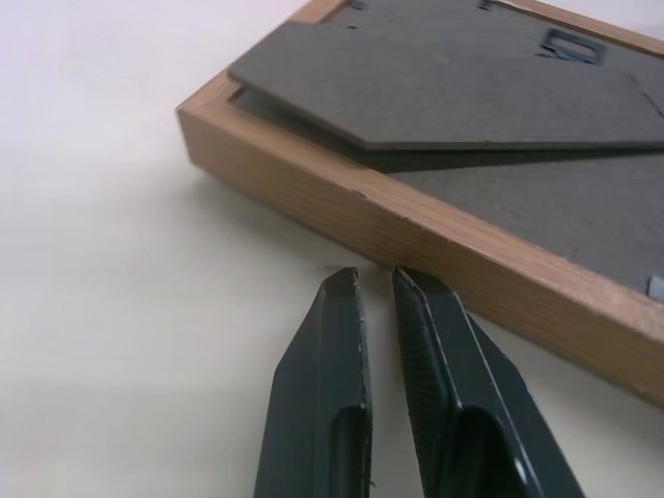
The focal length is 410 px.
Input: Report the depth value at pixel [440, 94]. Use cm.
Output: 10.4 centimeters
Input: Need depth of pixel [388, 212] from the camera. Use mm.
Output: 89 millimeters
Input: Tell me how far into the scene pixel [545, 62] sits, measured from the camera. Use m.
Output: 0.124 meters
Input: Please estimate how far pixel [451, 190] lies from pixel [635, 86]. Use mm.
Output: 86 millimeters
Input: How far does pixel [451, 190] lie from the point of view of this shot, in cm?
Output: 9.4 centimeters
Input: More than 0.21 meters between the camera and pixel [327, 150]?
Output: No
